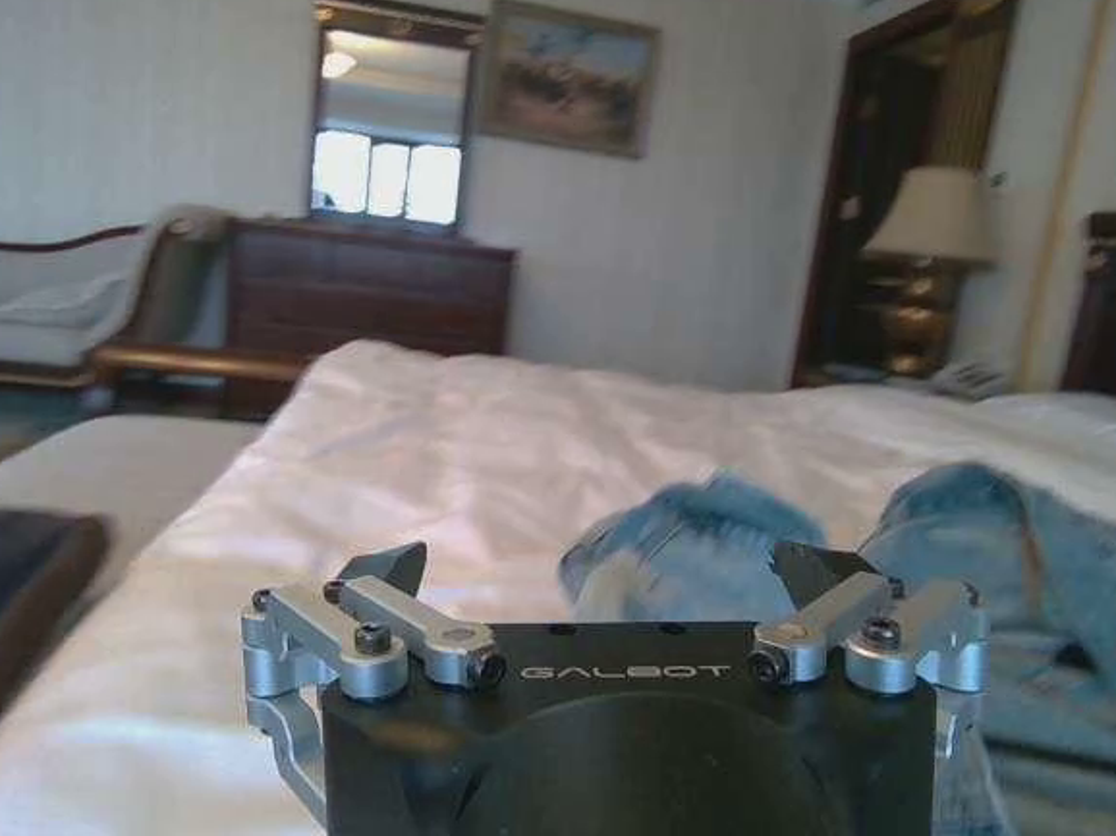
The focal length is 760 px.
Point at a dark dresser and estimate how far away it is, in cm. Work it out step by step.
Pixel: (315, 286)
Endpoints: (228, 279), (506, 313)
Span in the image = √((506 − 228)² + (313 − 279)²) = 280 px
Physical span ≈ 110.6 cm
Depth = focal length × physical span / span in the image = 760 × 110.6 / 280 = 300.2 cm
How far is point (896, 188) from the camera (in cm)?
364.8
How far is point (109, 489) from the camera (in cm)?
117.3
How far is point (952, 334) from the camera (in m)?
2.809
